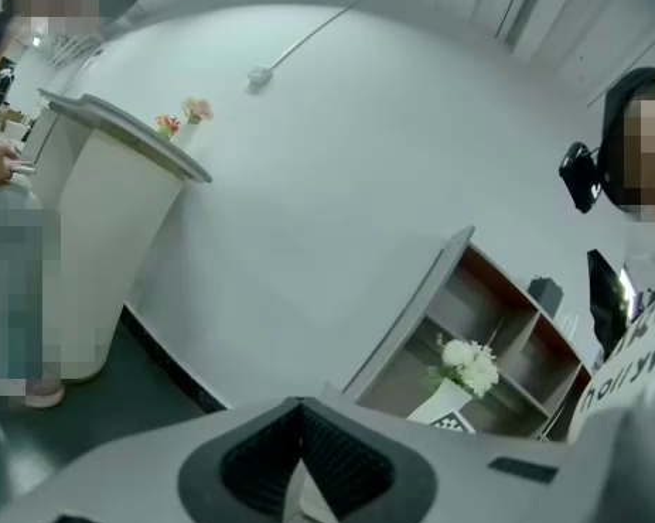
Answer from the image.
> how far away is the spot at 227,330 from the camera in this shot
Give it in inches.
25.7 in
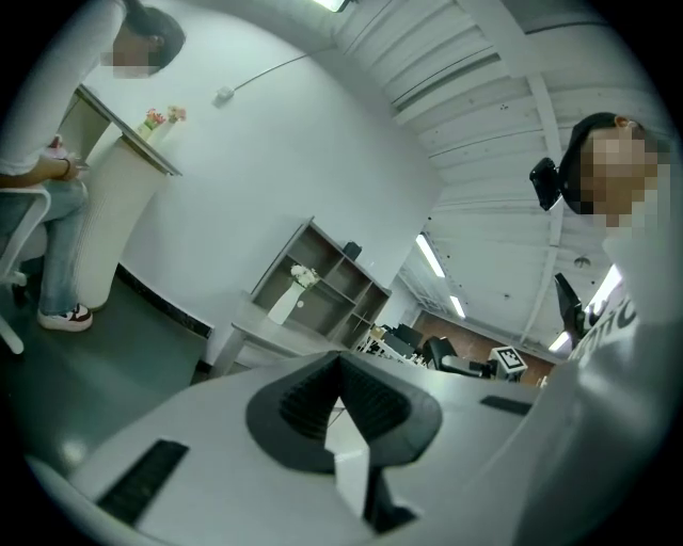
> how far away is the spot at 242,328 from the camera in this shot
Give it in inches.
19.8 in
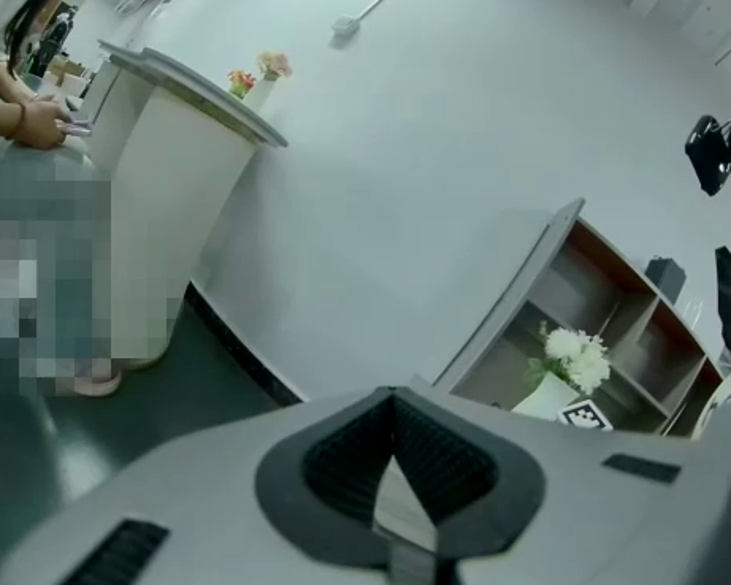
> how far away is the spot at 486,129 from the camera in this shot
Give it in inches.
21.1 in
